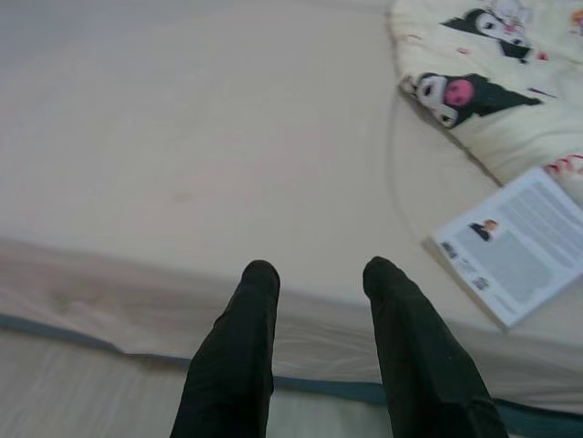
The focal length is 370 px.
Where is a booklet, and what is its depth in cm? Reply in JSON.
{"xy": [518, 245], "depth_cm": 46.2}
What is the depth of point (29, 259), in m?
0.500
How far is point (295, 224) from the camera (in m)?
0.503
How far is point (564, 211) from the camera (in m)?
0.477
